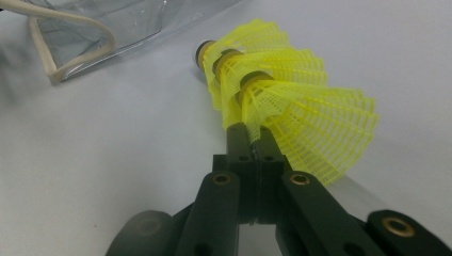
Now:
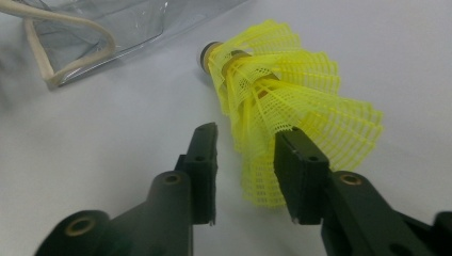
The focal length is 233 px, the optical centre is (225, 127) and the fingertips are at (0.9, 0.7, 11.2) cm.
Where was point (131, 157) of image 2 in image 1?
[130, 150]
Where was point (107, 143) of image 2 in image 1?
[106, 136]
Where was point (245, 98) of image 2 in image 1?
[235, 93]
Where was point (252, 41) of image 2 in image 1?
[243, 39]
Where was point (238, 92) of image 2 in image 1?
[229, 88]
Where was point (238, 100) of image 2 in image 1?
[228, 96]
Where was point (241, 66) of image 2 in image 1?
[233, 64]
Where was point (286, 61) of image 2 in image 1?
[275, 58]
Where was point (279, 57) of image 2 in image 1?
[268, 53]
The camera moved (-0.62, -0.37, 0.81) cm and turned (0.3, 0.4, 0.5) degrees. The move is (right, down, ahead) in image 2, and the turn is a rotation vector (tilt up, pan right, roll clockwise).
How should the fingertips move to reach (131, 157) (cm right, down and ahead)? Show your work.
Match in image 1: (130, 150)
Lens distortion: small
Corrected for the turn = (130, 150) rotated by (-0.3, -0.4, -0.5) degrees = (128, 152)
Parallax in y = 152 − 157 = -5 px, too small to triangulate
Depth by eye ≈ 15.3 cm
Right of the camera = (x − centre x) × depth / focal length = (131 − 225) × 15.3 / 233 = -6.2 cm
Down from the camera = (y − centre y) × depth / focal length = (157 − 127) × 15.3 / 233 = 2.0 cm
From the fingertips = (right, down, depth) − fingertips = (-6.2, 2.0, 15.3) − (0.9, 0.7, 11.2) = (-7.1, 1.3, 4.1) cm
Between the fingers? no
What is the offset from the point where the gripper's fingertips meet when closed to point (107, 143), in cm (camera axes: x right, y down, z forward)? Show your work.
Match in image 1: (106, 136)
Lens distortion: small
Corrected for the turn = (106, 136) rotated by (-0.3, -0.4, -0.5) degrees = (104, 138)
Parallax in y = 138 − 143 = -5 px, too small to triangulate
Depth by eye ≈ 16.3 cm
Right of the camera = (x − centre x) × depth / focal length = (107 − 225) × 16.3 / 233 = -8.3 cm
Down from the camera = (y − centre y) × depth / focal length = (143 − 127) × 16.3 / 233 = 1.1 cm
From the fingertips = (right, down, depth) − fingertips = (-8.3, 1.1, 16.3) − (0.9, 0.7, 11.2) = (-9.2, 0.4, 5.1) cm
Between the fingers? no
